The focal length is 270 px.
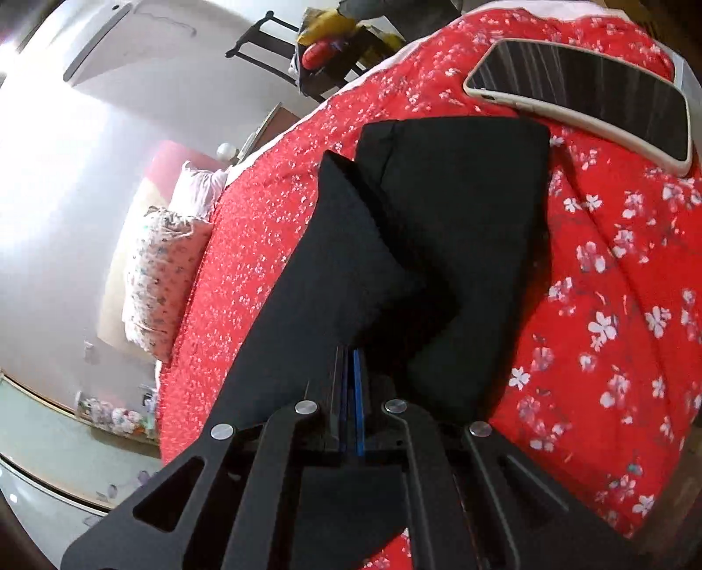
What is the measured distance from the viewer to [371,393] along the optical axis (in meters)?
0.090

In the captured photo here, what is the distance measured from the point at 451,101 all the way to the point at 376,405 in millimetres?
186

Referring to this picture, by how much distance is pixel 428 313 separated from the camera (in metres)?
0.119

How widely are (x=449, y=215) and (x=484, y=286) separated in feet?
0.135

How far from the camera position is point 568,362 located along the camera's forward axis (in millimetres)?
70

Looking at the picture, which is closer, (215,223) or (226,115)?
(215,223)

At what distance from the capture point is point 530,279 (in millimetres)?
97

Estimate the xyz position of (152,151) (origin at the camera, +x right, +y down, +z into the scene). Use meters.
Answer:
(-1.347, -0.916, 1.314)

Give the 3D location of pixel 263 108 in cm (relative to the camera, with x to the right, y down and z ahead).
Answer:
(-61.8, -127.2, 157.1)

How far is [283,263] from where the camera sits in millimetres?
309

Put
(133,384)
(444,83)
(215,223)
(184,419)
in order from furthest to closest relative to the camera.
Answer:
1. (133,384)
2. (215,223)
3. (184,419)
4. (444,83)

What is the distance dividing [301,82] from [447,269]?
1.494m

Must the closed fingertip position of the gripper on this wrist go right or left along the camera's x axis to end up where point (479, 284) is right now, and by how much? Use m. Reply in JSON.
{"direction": "right", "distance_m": 0.054}

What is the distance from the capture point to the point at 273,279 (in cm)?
31.5

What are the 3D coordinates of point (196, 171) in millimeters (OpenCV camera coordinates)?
(-957, -711, 1390)

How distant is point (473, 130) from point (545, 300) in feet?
0.315

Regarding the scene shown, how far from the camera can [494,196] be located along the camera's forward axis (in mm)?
108

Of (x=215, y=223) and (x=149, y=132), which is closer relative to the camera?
(x=215, y=223)

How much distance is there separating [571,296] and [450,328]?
5.4 cm

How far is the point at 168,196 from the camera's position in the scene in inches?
54.97

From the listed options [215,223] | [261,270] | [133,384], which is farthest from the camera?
[133,384]

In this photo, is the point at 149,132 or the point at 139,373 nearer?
the point at 149,132

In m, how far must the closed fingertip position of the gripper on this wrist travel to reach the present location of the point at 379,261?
0.051

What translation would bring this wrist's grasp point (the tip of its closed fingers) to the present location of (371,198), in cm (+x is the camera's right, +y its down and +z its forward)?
(1.2, -9.0, 3.3)

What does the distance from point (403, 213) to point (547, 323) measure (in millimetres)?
96

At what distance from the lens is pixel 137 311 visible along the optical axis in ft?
3.154

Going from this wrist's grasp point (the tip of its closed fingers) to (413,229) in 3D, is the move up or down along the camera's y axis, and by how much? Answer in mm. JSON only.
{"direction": "up", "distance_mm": 66}
